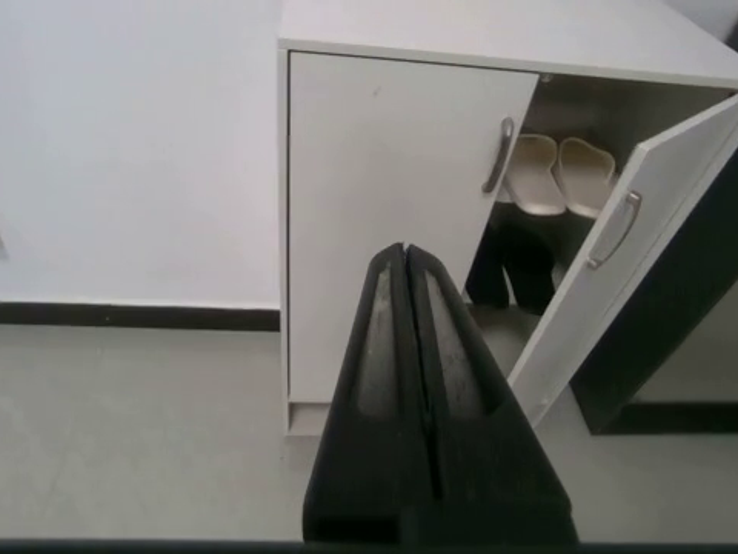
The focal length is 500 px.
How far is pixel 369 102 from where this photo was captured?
1.573 ft

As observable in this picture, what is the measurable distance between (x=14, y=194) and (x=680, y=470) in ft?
4.496

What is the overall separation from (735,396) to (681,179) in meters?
0.692

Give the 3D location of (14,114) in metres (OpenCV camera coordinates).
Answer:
(-0.537, -0.246, 0.754)

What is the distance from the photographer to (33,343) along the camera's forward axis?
1031mm

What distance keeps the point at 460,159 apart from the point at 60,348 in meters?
0.928

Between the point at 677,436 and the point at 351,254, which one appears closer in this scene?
the point at 351,254

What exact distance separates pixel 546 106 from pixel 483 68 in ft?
1.262

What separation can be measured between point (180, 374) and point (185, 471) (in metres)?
0.203

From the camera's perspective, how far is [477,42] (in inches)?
18.81

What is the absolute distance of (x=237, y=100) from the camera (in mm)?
759

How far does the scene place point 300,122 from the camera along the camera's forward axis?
0.484 metres

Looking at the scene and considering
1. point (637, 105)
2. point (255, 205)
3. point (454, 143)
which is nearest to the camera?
point (454, 143)

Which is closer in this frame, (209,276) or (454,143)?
(454,143)

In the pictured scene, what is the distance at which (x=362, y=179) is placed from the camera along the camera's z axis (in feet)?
1.769

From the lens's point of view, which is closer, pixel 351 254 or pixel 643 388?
pixel 351 254

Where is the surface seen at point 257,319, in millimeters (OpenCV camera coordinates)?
(-243, 91, 1093)

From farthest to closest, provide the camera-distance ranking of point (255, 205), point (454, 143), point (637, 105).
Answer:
point (255, 205)
point (637, 105)
point (454, 143)

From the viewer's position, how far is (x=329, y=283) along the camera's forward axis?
650 millimetres

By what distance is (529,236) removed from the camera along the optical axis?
89.7cm

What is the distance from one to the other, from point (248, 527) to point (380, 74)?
2.483 feet

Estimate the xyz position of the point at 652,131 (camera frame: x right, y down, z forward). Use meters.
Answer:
(0.376, -0.193, 0.669)

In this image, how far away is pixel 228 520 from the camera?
33.57 inches
